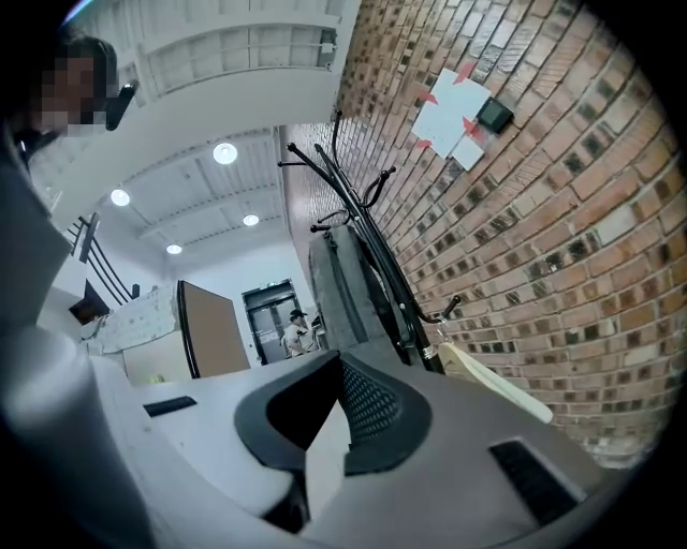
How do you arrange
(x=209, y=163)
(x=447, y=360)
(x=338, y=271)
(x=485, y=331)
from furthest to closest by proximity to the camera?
(x=209, y=163)
(x=485, y=331)
(x=447, y=360)
(x=338, y=271)

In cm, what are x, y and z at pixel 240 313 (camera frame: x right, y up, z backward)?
(-330.6, -135.6, -475.9)

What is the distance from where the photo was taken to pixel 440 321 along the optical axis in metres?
0.33

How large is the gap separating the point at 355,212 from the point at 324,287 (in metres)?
0.24

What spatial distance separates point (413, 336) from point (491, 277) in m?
0.41

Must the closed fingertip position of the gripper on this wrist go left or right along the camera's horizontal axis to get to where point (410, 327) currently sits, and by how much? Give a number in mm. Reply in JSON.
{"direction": "right", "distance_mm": 149}

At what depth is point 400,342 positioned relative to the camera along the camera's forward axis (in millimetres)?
277

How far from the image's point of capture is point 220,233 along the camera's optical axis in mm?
5244

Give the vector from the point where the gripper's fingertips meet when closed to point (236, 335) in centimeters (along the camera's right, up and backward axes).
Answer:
(-118.4, -66.0, -148.3)

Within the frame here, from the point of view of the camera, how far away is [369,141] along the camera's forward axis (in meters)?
0.75

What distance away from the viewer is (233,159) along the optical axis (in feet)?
8.87

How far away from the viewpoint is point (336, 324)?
0.741 ft

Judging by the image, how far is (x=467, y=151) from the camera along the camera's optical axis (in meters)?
0.36

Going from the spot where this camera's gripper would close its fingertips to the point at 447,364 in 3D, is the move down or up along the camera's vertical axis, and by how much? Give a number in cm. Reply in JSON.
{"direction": "down", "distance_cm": 17.7}

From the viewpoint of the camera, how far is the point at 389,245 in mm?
929

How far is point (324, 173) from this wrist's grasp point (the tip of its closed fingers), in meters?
0.39

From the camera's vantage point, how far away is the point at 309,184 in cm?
196.9

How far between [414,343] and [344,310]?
0.17 metres

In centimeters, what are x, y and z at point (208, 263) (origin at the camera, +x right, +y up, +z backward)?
(-474.6, 33.6, -484.9)

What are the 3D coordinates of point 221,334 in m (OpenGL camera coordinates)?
(-1.156, -0.595, -1.302)

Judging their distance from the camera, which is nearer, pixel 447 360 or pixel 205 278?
pixel 447 360

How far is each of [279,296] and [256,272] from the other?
1.17 m

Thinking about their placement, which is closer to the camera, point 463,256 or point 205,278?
point 463,256

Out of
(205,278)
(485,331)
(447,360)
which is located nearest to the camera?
(447,360)

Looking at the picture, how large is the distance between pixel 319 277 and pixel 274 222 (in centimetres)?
651.8

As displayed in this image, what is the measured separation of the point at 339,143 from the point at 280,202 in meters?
4.79

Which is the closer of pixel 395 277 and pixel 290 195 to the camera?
pixel 395 277
